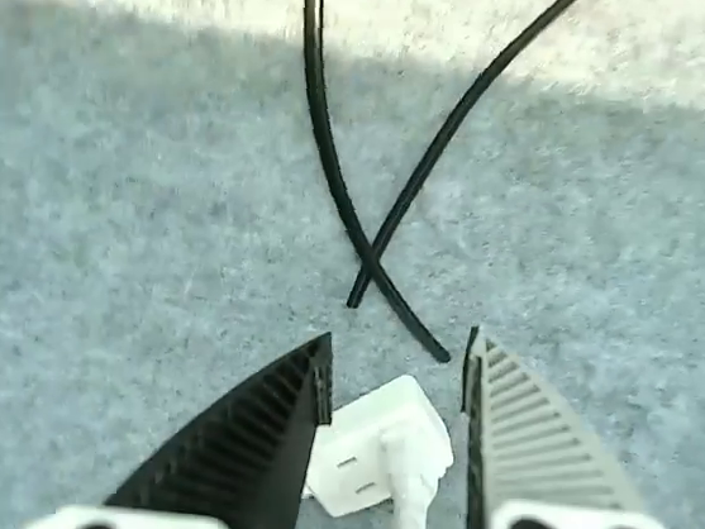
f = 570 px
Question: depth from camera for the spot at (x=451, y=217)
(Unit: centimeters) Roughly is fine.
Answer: 18cm

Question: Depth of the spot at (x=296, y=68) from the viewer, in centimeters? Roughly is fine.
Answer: 16cm

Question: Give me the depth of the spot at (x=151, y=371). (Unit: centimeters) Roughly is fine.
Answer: 20cm

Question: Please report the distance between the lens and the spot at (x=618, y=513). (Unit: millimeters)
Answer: 77mm

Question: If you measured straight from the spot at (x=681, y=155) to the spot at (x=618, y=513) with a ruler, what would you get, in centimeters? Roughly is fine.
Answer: 13cm

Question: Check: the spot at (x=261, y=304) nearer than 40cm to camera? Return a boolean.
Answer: True

